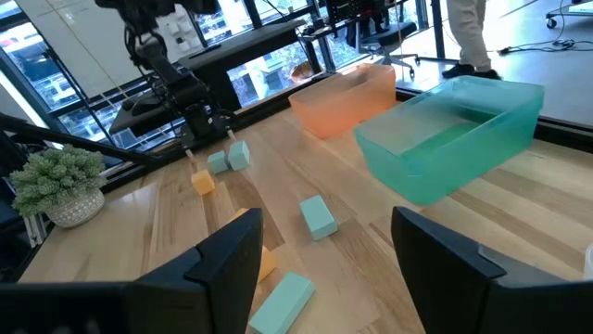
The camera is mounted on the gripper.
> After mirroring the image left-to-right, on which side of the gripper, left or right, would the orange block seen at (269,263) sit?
right
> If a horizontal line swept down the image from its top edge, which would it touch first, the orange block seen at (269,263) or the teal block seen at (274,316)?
the orange block
